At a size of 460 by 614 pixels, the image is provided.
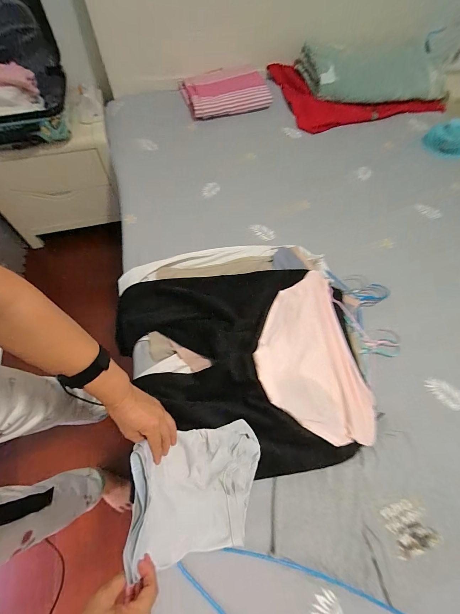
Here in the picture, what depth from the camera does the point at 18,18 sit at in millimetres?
882

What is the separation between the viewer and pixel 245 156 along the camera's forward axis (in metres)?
1.10

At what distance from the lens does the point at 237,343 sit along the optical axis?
629 millimetres

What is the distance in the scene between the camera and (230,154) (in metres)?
1.11

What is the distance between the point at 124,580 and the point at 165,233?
1184 mm

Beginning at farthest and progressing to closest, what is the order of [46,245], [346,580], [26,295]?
1. [46,245]
2. [346,580]
3. [26,295]

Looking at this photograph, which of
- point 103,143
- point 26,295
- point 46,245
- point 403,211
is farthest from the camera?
point 46,245

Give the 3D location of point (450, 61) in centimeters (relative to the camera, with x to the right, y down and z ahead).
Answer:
(109.1, -121.8, 135.5)

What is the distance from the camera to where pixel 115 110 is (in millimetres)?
1041

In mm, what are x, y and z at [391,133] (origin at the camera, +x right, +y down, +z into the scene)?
(645, -694, 1093)

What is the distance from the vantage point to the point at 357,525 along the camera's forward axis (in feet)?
1.65

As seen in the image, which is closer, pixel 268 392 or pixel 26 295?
pixel 26 295

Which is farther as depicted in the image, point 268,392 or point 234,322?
point 234,322

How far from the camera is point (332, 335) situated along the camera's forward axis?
64.8 centimetres

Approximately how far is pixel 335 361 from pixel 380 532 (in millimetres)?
314

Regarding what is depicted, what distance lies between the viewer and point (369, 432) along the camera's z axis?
1.814 feet

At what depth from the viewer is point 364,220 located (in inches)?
37.79

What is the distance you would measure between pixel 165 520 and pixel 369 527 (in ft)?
1.22

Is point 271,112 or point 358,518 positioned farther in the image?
point 271,112

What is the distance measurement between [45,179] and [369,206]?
4.130 ft

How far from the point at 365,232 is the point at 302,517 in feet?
2.83

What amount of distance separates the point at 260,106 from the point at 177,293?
35.13 inches

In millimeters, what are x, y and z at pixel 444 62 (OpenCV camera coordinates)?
(1073, -1220, 1365)
